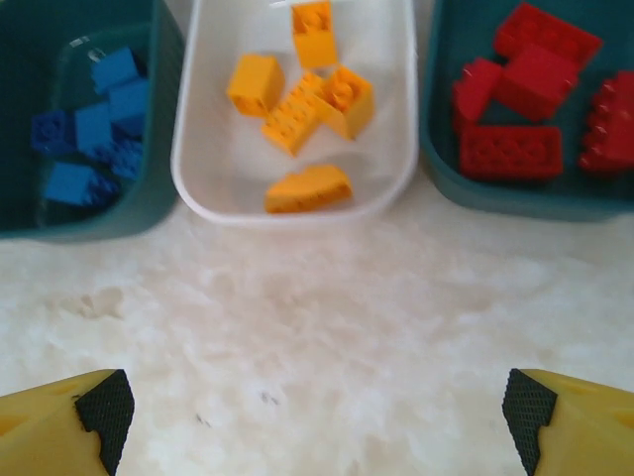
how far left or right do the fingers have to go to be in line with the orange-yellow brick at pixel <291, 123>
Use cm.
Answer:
left: 2.0 cm
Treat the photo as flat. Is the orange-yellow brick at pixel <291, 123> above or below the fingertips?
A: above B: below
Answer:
A
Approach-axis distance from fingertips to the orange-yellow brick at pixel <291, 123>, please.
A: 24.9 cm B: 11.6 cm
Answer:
A
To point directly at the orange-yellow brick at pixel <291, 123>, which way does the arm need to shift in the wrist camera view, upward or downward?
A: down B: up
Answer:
B
